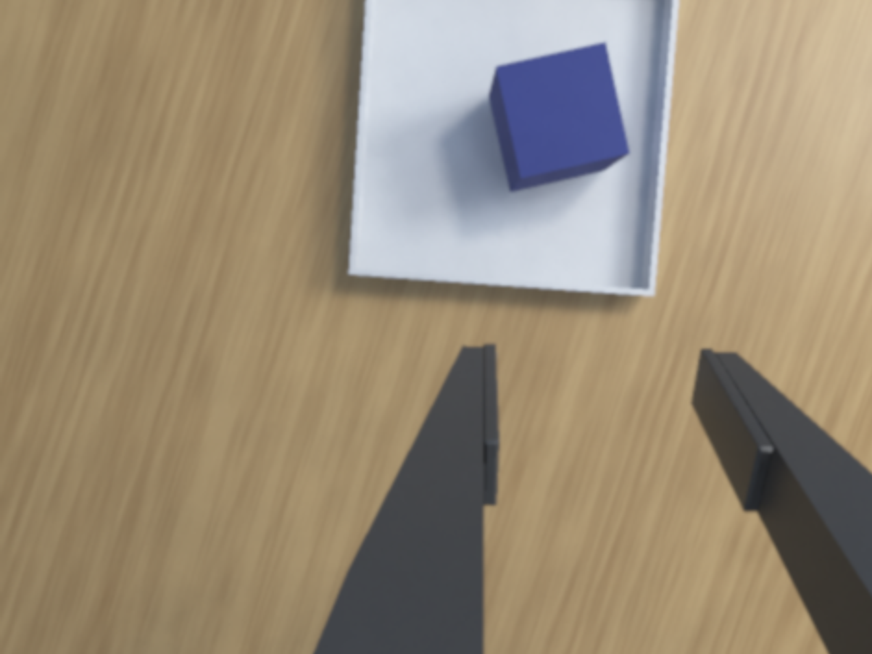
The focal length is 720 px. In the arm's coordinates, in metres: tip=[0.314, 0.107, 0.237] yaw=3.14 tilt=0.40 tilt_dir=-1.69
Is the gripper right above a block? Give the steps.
Block: at (558, 117)
Spot straight below the gripper: (511, 325)
Gap right in the image ≈ 0.010 m
Gap up in the image ≈ 0.071 m
Image right, in the arm's axes = (cos(yaw), sin(yaw)) = (cos(3.14), sin(3.14)) = (-1.000, 0.002)
Image up, in the arm's axes = (-sin(yaw), cos(yaw)) = (-0.002, -1.000)
Move = gap right × image right + gap up × image up = 0.010 × (-1.000, 0.002) + 0.071 × (-0.002, -1.000) = (-0.010, -0.071) m
New position = tip + move = (0.314, 0.107) + (-0.010, -0.071) = (0.304, 0.036) m
Distance to move = √((-0.010)² + (-0.071)²) = 0.072 m
Lined up (within 0.02 m)? 0.072 ≥ 0.02, so no
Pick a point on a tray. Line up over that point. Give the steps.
Tray: at (450, 138)
Spot straight below the gripper: (511, 325)
Gap right in the image ≈ -0.025 m
Gap up in the image ≈ 0.071 m
Image right, in the arm's axes = (cos(yaw), sin(yaw)) = (cos(3.14), sin(3.14)) = (-1.000, 0.002)
Image up, in the arm's axes = (-sin(yaw), cos(yaw)) = (-0.002, -1.000)
Move = gap right × image right + gap up × image up = -0.025 × (-1.000, 0.002) + 0.071 × (-0.002, -1.000) = (0.025, -0.071) m
New position = tip + move = (0.314, 0.107) + (0.025, -0.071) = (0.339, 0.036) m
Distance to move = √(0.025² + (-0.071)²) = 0.075 m
Already lined up (within 0.02 m)? 0.075 ≥ 0.02, so no
